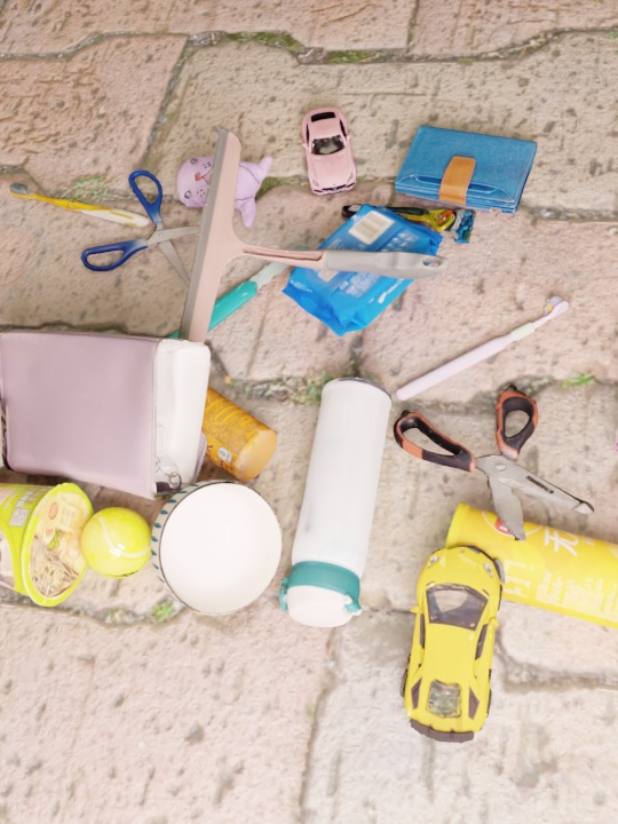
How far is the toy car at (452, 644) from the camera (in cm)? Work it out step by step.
Endpoints: (462, 545), (441, 741)
Actual size ≈ 15.8 cm
Size in pixels = √((462 − 441)² + (741 − 545)²) = 197 px
Focal length ≈ 1050 px
Depth = focal length × actual size ÷ size in pixels = 1050 × 15.8 ÷ 197 = 84.2 cm
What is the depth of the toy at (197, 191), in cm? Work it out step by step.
Endpoints: (176, 175), (268, 175)
Actual size ≈ 10.3 cm
Size in pixels = 268 − 176 = 92 px
Depth = focal length × actual size ÷ size in pixels = 1050 × 10.3 ÷ 92 = 117.6 cm
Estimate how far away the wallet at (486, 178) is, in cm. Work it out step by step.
Endpoints: (403, 161), (527, 179)
Actual size ≈ 13.5 cm
Size in pixels = √((527 − 403)² + (179 − 161)²) = 125 px
Depth = focal length × actual size ÷ size in pixels = 1050 × 13.5 ÷ 125 = 113.4 cm
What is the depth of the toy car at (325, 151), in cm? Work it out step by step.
Endpoints: (320, 108), (335, 193)
Actual size ≈ 9.8 cm
Size in pixels = √((335 − 320)² + (193 − 108)²) = 86 px
Depth = focal length × actual size ÷ size in pixels = 1050 × 9.8 ÷ 86 = 119.7 cm
